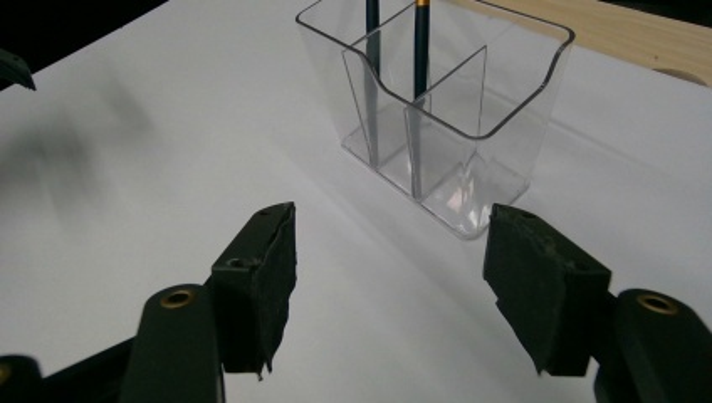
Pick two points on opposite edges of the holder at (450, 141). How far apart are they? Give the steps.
Real size ≈ 13.2 cm
Edges: (317, 72), (540, 140)
Apparent size = √((540 − 317)² + (140 − 72)²) = 233 px
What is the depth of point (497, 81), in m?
0.20
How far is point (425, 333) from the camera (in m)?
0.19
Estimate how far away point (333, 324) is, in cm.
20.4
